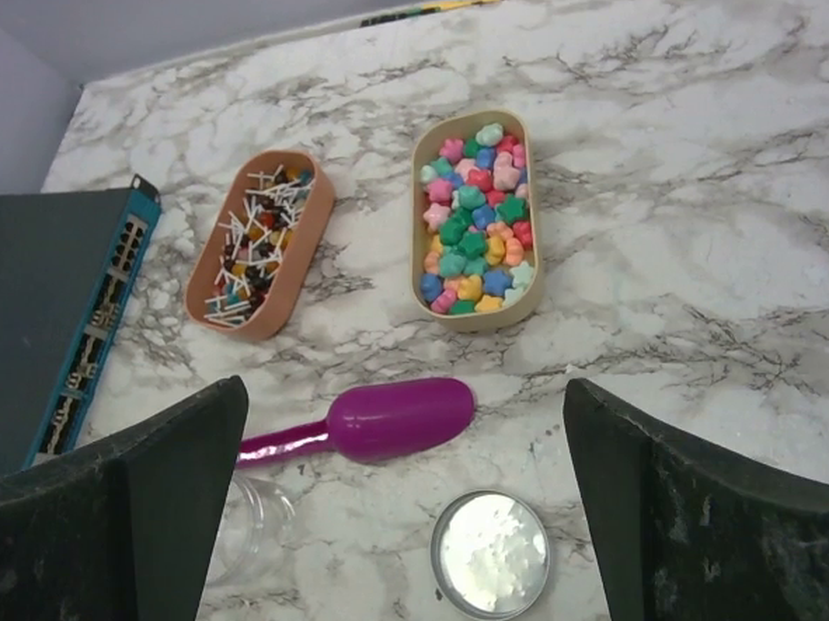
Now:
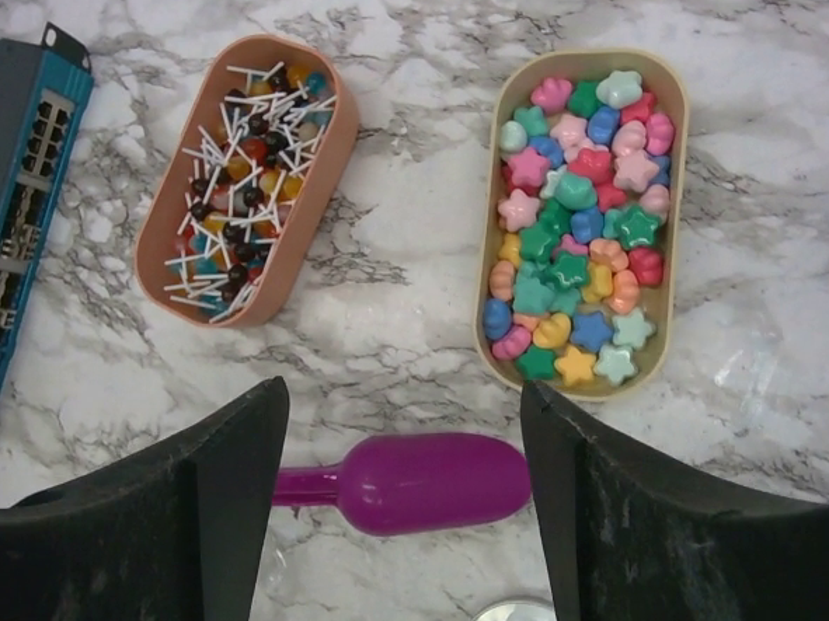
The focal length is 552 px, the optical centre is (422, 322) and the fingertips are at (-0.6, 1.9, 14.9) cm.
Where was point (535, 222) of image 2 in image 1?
[447, 220]
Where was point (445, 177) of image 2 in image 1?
[393, 216]
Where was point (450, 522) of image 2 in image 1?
[418, 445]
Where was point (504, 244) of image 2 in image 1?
[432, 242]
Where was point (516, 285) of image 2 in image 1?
[440, 260]
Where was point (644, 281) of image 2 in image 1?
[525, 241]
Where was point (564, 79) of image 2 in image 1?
[457, 138]
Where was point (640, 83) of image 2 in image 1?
[501, 129]
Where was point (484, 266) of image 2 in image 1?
[416, 254]
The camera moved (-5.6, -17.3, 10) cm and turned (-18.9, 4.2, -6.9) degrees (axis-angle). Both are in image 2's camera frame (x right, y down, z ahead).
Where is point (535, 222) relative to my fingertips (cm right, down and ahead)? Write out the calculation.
In image 1: (447, 220)
Lens distortion: small
Corrected for the turn = (447, 220) rotated by (18.9, -4.2, 6.9) degrees = (432, 14)
Parallax in y = 14 - 222 = -208 px
Pixels from centre = 14 - 322 = -308 px
Depth = (focal length * move down - pixels from centre * move ahead) / parallax = (552 * (-17.3) - (-308) * 10) / (-208) = (-9549.6 - (-3080)) / (-208) = -6469.6 / (-208) = 31.1 cm
Right of the camera = (x - centre x) * depth / focal length = (535 - 422) * 31.1 / 552 = 6.4 cm
Down from the camera = (y - centre y) * depth / focal length = (222 - 322) * 31.1 / 552 = -5.6 cm
From the fingertips = (right, down, depth) - fingertips = (6.4, -5.6, 31.1) - (-0.6, 1.9, 14.9) = (7.0, -7.5, 16.2) cm
Between the fingers? no
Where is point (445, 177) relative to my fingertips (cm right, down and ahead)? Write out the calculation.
In image 1: (393, 216)
Lens distortion: small
Corrected for the turn = (393, 216) rotated by (18.9, -4.2, 6.9) degrees = (372, -1)
Parallax in y = -1 - 177 = -178 px
Pixels from centre = -1 - 322 = -323 px
Depth = (focal length * move down - pixels from centre * move ahead) / parallax = (552 * (-17.3) - (-323) * 10) / (-178) = (-9549.6 - (-3230)) / (-178) = -6319.6 / (-178) = 35.5 cm
Right of the camera = (x - centre x) * depth / focal length = (445 - 422) * 35.5 / 552 = 1.5 cm
Down from the camera = (y - centre y) * depth / focal length = (177 - 322) * 35.5 / 552 = -9.3 cm
From the fingertips = (right, down, depth) - fingertips = (1.5, -9.3, 35.5) - (-0.6, 1.9, 14.9) = (2.1, -11.2, 20.6) cm
Between the fingers? no
